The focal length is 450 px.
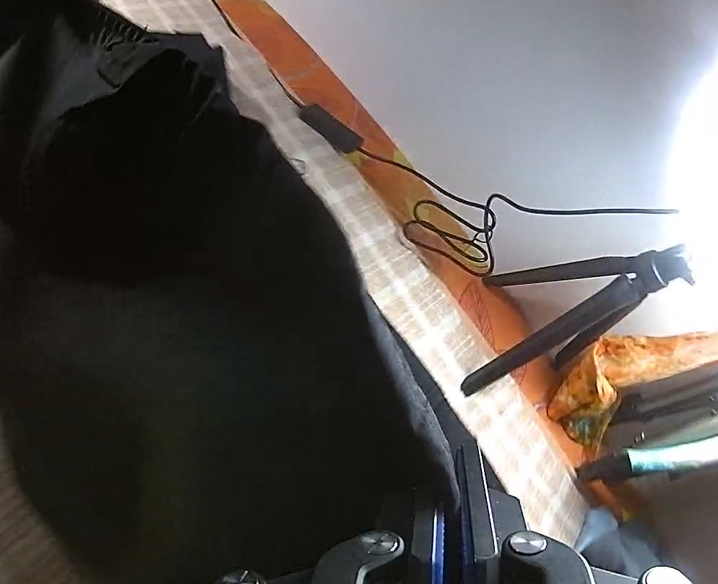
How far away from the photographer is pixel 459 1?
0.342 metres

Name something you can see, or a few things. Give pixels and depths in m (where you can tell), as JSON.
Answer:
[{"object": "black tripod", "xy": [583, 307], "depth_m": 0.304}, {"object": "pants", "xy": [164, 285]}, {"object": "cable", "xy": [453, 228]}]

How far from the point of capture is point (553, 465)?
0.349m

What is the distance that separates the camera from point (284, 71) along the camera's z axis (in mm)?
437

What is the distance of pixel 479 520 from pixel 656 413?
0.361 m

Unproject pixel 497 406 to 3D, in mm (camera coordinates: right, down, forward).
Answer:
(112, 94, 344)

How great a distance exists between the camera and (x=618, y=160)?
0.314 metres

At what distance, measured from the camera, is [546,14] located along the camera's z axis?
29.7 centimetres

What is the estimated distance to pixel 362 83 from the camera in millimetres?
459

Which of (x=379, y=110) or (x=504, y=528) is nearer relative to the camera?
(x=504, y=528)

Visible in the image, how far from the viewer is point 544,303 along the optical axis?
1.385 feet

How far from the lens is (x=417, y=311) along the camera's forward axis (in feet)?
1.151

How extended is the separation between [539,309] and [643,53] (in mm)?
273

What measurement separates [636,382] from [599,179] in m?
0.184

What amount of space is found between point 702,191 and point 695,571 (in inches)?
19.55

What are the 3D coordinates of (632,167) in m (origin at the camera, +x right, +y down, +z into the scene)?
(0.218, -0.109, 0.306)

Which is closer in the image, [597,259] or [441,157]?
[597,259]

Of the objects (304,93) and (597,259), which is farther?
(304,93)
